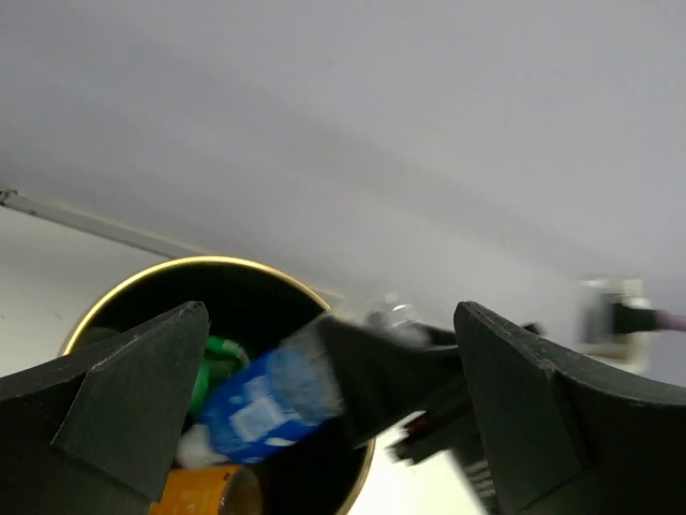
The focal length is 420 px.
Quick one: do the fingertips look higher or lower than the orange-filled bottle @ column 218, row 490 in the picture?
In the picture, the fingertips appear higher than the orange-filled bottle @ column 218, row 490.
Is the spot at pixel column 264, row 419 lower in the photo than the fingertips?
Yes.
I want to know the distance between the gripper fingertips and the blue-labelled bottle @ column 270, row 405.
The blue-labelled bottle @ column 270, row 405 is 14.9 centimeters away.
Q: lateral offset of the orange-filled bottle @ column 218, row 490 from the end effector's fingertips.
It's 7.8 centimeters to the left.
